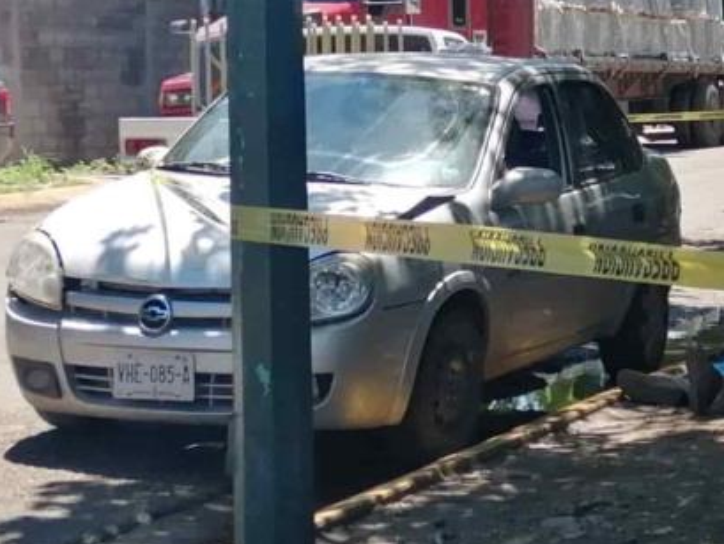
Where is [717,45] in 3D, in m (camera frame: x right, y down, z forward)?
(6.95, -4.43, 37.97)

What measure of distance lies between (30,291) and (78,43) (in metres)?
20.9

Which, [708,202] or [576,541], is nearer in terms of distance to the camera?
[576,541]

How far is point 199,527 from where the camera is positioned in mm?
7556

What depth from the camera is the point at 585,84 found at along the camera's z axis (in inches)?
391

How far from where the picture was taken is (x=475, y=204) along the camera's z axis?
8431mm

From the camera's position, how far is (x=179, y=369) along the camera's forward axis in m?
7.76

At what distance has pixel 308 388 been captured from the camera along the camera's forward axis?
6.05 meters

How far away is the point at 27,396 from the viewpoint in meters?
8.27

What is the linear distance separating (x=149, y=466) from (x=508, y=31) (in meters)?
20.4

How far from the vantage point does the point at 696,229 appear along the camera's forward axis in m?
18.3

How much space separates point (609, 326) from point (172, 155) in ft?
8.12

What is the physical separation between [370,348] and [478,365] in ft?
3.08

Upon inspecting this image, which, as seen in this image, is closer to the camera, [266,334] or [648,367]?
[266,334]

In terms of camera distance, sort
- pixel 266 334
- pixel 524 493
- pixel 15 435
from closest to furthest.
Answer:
pixel 266 334 < pixel 524 493 < pixel 15 435

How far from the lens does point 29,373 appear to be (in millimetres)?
8164

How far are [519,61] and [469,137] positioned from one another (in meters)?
0.99

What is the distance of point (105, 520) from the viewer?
25.0 ft

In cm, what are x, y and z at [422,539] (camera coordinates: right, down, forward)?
(21, 94, 690)

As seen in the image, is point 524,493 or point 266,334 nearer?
point 266,334

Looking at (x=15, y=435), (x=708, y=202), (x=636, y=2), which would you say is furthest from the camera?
(x=636, y=2)

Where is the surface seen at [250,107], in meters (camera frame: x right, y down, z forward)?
(-0.33, -0.49, 5.88)

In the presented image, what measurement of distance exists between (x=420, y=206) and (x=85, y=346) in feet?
4.93
